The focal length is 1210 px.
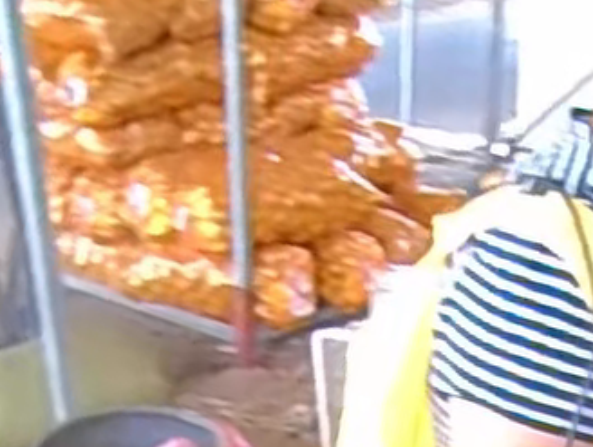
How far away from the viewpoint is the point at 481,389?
91.0 cm

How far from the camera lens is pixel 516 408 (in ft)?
2.884

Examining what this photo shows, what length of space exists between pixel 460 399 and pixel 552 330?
0.299 ft

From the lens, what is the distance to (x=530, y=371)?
0.886 meters

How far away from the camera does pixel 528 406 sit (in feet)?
2.853

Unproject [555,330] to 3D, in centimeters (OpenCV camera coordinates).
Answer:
(19.2, 7.9, 88.7)

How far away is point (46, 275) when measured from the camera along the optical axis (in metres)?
2.327

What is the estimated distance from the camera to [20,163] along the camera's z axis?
2388 mm

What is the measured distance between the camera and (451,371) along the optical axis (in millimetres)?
932

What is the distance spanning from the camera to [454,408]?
0.931 m

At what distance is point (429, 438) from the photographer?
1023 mm

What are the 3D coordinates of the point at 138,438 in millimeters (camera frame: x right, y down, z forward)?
(-261, 355, 1986)

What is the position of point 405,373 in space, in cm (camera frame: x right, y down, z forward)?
(9.3, 12.7, 101.4)
